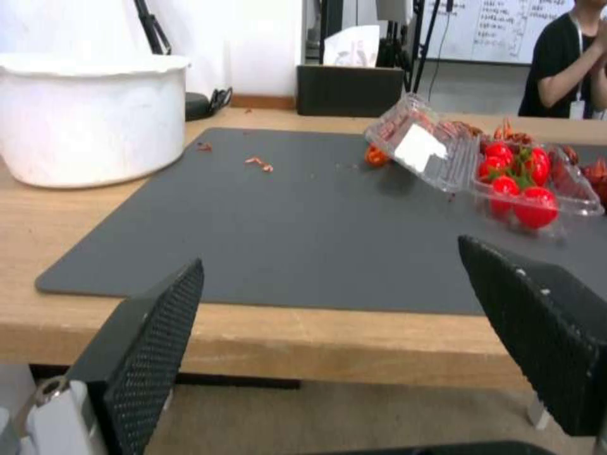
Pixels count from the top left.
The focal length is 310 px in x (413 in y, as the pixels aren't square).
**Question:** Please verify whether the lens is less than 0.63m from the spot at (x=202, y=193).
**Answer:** yes

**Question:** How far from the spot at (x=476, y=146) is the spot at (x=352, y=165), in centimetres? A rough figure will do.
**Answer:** I'd say 15cm.

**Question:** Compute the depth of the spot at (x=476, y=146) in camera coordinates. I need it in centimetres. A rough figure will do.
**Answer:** Depth: 38cm.

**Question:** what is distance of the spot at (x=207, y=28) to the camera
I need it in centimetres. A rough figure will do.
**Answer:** Depth: 73cm.

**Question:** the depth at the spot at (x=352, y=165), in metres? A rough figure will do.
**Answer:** Roughly 0.41m from the viewpoint.

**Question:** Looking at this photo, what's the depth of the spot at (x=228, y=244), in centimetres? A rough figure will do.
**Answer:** Depth: 26cm.

